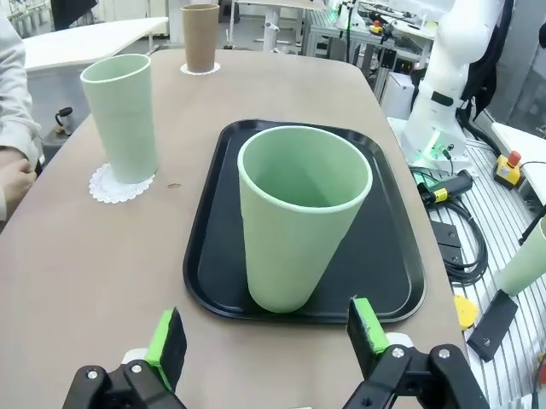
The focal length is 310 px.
Estimate depth: the point at (446, 251).
537 mm.
the depth at the point at (519, 261)?
442 mm.
How far apart, point to point, are the point at (229, 183) and the point at (444, 346)?
355 mm.
Report the depth value at the point at (444, 346).
95 mm.
